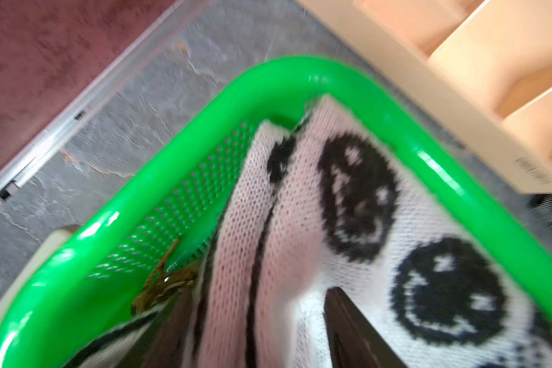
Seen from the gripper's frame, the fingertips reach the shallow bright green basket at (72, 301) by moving 0.109 m to the left, 0.038 m down and 0.025 m forward.
